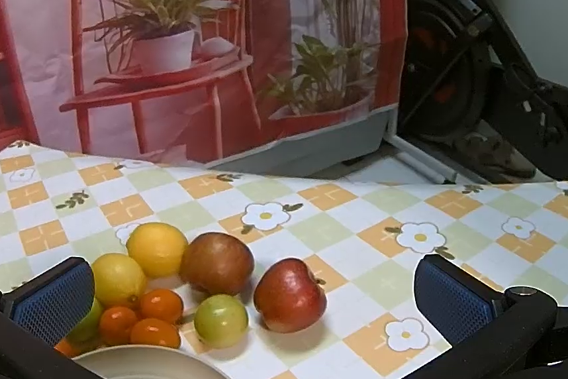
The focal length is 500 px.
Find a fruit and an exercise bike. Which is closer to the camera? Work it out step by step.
Fruit: pixel (289, 298), depth ≈ 39.7 cm
Exercise bike: pixel (466, 73), depth ≈ 132.5 cm
Comparison: 39.7 < 132.5
Closer: fruit
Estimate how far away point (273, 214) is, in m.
0.584
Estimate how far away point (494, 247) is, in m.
0.493
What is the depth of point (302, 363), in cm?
39.1
